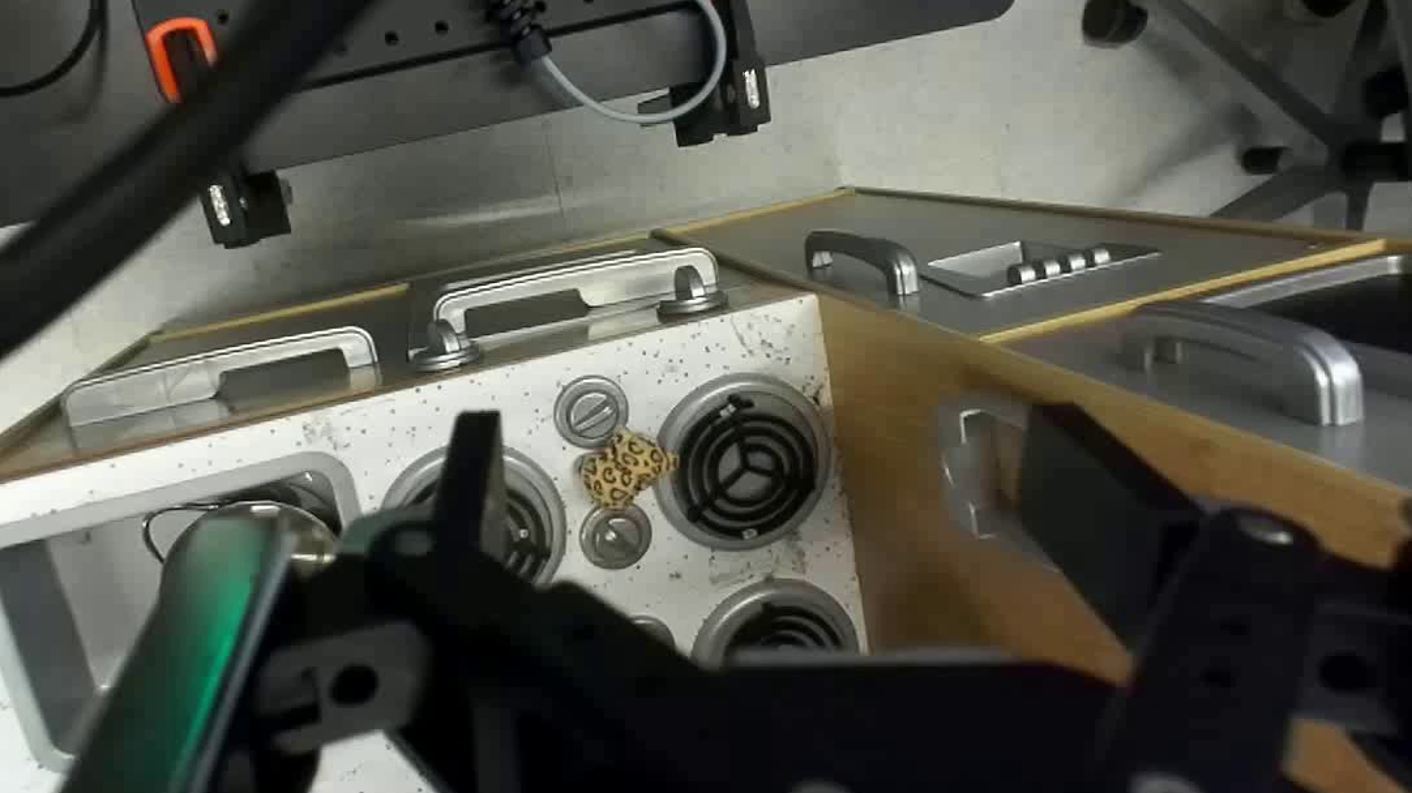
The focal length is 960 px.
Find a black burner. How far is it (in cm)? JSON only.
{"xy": [745, 478], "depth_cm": 68.5}
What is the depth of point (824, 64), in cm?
124.4
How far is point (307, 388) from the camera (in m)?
0.73
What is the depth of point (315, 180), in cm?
116.8
